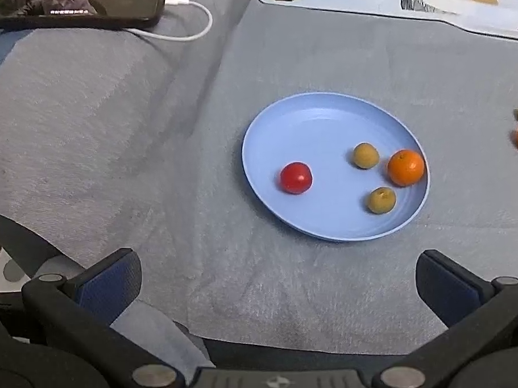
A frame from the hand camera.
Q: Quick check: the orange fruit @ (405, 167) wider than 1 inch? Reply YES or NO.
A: YES
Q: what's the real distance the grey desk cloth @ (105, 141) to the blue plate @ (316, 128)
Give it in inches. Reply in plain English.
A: distance from the grey desk cloth @ (105, 141) to the blue plate @ (316, 128) is roughly 9.9 inches
